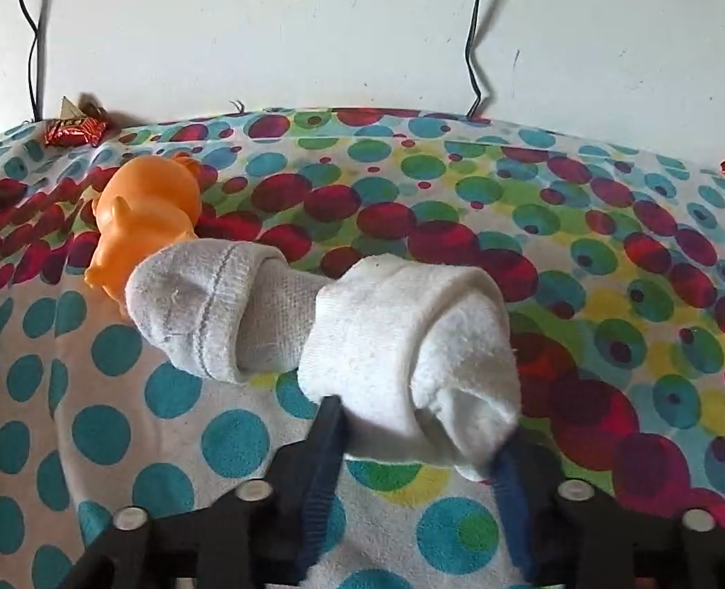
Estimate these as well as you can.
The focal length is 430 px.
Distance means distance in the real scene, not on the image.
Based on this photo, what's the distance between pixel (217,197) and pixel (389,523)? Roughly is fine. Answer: approx 18cm
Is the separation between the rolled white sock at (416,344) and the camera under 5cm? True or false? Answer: false
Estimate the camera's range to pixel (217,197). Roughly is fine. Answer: That's 22cm.
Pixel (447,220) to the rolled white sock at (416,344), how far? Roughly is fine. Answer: I'd say 12cm.
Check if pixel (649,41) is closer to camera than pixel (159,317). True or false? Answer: false
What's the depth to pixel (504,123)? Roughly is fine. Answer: Roughly 26cm.
